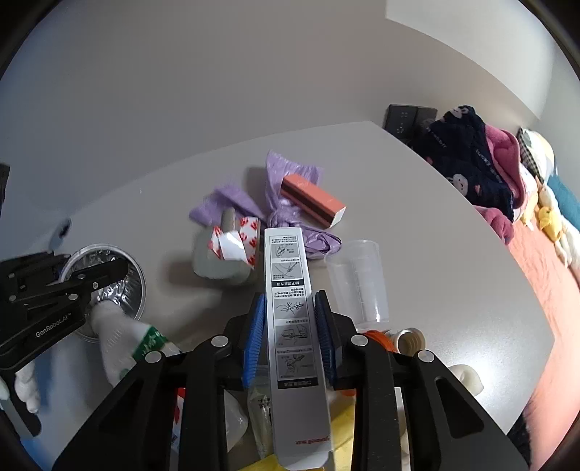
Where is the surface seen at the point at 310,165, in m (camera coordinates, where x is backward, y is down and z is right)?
(-0.266, -0.098, 0.024)

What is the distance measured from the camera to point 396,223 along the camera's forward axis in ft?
0.693

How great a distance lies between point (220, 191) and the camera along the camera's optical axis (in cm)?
21.8

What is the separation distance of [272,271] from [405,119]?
0.450 m

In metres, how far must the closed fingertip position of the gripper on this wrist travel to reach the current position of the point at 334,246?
0.063

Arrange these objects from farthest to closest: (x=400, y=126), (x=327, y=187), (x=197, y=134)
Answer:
(x=400, y=126), (x=197, y=134), (x=327, y=187)

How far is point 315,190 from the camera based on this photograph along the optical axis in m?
0.206

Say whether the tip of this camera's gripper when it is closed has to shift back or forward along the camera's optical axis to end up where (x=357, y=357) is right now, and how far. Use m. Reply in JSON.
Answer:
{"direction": "back", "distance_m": 0.058}

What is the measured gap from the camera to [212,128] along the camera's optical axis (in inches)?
10.49

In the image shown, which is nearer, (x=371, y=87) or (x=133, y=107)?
(x=133, y=107)

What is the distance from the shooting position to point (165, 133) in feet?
0.779

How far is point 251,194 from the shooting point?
23.4 centimetres

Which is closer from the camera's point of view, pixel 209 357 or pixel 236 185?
pixel 209 357

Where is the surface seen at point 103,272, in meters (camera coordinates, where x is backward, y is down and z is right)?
(-0.120, 0.022, -0.139)

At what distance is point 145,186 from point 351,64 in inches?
14.05

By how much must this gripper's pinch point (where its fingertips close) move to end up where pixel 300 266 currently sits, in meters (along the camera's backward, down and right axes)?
(-0.001, -0.023, 0.005)

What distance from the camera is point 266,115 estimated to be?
0.285 meters

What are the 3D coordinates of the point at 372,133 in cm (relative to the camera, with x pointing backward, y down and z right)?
(-32.7, -18.6, 13.8)

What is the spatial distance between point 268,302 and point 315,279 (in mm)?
68

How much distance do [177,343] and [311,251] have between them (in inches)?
5.11

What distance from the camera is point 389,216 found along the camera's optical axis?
0.217 meters

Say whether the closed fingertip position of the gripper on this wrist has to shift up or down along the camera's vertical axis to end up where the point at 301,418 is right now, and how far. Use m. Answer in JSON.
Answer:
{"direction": "down", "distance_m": 0.041}

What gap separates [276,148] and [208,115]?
10.8 cm

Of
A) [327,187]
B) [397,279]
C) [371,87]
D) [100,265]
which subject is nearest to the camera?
[100,265]

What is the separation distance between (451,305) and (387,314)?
6.9cm

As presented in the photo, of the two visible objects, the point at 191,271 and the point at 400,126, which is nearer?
the point at 191,271

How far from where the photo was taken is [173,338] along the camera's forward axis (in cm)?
14.4
